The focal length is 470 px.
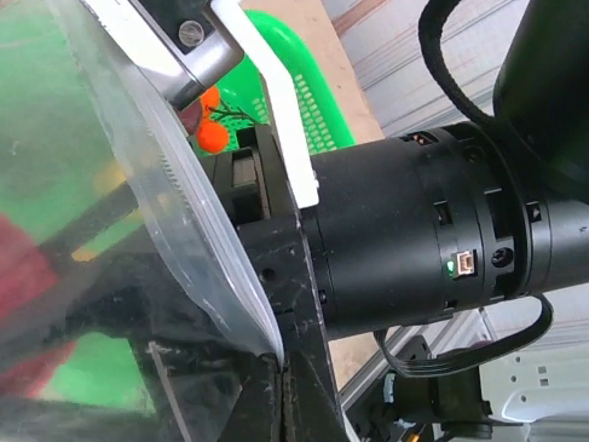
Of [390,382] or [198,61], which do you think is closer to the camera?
[198,61]

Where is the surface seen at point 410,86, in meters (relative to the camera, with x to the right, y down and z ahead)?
(0.192, -0.222, 0.784)

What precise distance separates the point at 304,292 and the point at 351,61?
2.612 feet

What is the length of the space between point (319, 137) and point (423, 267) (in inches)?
16.17

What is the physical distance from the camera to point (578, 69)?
3.79 inches

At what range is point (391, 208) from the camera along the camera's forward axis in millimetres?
124

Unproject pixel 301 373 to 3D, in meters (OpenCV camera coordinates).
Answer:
(0.001, 0.027, 0.083)

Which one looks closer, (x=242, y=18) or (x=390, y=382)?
(x=242, y=18)

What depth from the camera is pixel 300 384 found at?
3.11 inches

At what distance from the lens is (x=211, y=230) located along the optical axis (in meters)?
0.095

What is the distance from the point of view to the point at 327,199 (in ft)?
0.408

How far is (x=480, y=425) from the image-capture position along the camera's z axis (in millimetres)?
490

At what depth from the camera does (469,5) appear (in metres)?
0.694

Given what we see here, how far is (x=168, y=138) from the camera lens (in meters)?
0.101

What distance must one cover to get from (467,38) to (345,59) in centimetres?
18.4

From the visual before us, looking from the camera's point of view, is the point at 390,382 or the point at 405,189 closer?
the point at 405,189

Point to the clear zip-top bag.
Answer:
(36, 227)

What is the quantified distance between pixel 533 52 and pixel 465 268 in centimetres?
5.5
